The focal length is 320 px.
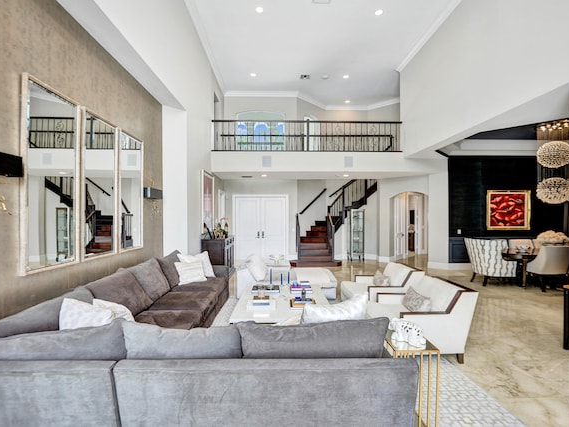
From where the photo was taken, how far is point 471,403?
266 cm

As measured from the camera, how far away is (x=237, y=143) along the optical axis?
945cm

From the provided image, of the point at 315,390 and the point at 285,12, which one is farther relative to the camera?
the point at 285,12

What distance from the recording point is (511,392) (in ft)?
9.40

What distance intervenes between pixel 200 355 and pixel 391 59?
8.37 m

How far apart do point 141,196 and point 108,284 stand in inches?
72.8

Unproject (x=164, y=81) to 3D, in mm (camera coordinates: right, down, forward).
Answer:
(-1694, -1861, 4521)

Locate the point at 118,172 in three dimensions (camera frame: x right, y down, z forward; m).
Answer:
(-2.13, -0.53, 4.10)

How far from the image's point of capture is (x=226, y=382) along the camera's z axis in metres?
1.59

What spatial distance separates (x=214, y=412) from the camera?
1.60 m

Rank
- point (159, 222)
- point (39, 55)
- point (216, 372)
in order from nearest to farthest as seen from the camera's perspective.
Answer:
1. point (216, 372)
2. point (39, 55)
3. point (159, 222)

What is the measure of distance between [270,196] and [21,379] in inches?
359

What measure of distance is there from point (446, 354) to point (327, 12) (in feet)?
19.9

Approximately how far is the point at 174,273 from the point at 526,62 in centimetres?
562

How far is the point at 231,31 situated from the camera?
22.3 feet

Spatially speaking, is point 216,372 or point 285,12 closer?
point 216,372

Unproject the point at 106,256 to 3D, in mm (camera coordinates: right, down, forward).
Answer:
(-2115, 510, 3795)

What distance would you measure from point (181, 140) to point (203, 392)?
16.0 ft

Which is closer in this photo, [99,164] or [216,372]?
[216,372]

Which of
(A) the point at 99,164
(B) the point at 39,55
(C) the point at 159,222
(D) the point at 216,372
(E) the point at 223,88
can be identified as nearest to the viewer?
(D) the point at 216,372

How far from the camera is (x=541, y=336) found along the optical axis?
4.19 metres

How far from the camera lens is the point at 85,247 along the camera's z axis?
11.1ft

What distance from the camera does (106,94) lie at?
380 centimetres
